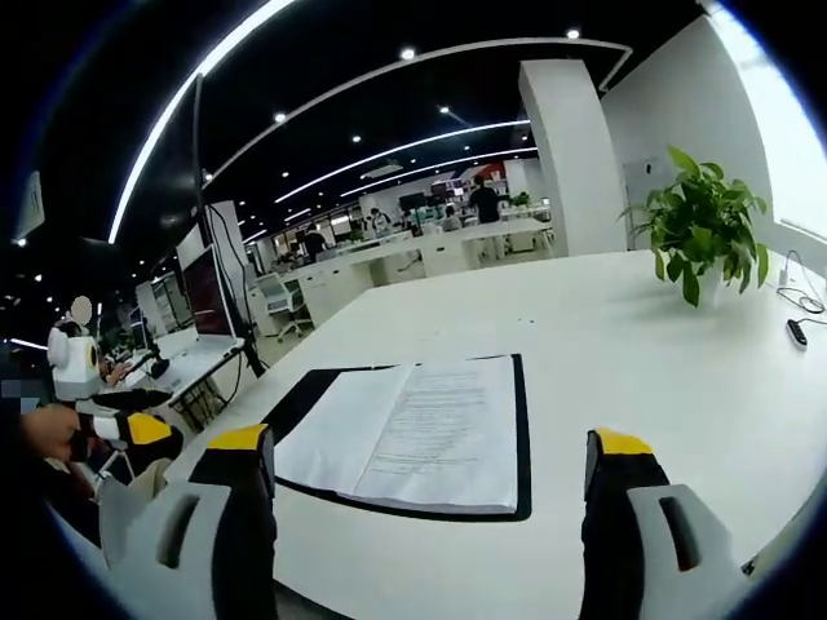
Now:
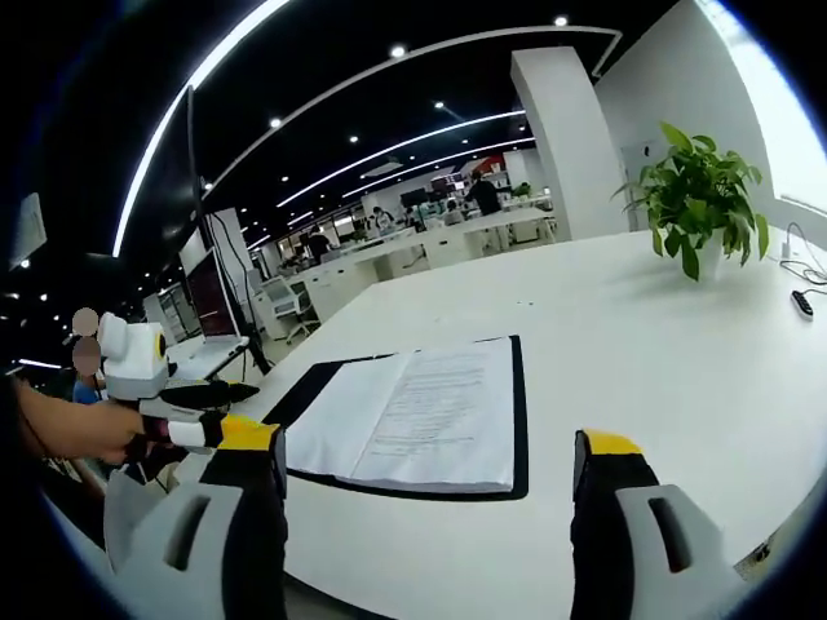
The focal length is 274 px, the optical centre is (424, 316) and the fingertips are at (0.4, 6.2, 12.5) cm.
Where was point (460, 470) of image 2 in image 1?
[465, 492]
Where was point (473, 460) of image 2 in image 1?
[478, 482]
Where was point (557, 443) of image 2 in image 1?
[559, 466]
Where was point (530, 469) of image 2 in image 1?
[533, 492]
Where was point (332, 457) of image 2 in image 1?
[333, 472]
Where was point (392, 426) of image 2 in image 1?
[394, 444]
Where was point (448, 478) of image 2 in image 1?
[452, 499]
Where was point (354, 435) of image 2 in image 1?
[355, 451]
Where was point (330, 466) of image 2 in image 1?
[330, 482]
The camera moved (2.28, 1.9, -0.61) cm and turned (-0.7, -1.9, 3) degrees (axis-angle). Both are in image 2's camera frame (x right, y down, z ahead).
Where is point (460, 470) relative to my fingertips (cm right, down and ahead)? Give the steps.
Match in image 1: (465, 492)
Lens distortion: too large to triangulate
Depth ≈ 24.6 cm
Right of the camera ≈ 3.6 cm
Down from the camera ≈ 15.7 cm
From the fingertips = (right, down, depth) - fingertips = (3.6, 15.7, 24.6) - (0.4, 6.2, 12.5) = (3.2, 9.5, 12.1) cm
Would the fingertips close on that exact spot? no
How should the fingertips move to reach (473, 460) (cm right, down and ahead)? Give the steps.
Match in image 1: (478, 482)
Lens distortion: too large to triangulate
Depth ≈ 25.4 cm
Right of the camera ≈ 5.1 cm
Down from the camera ≈ 15.0 cm
From the fingertips = (right, down, depth) - fingertips = (5.1, 15.0, 25.4) - (0.4, 6.2, 12.5) = (4.7, 8.8, 12.9) cm
Would the fingertips close on that exact spot? no
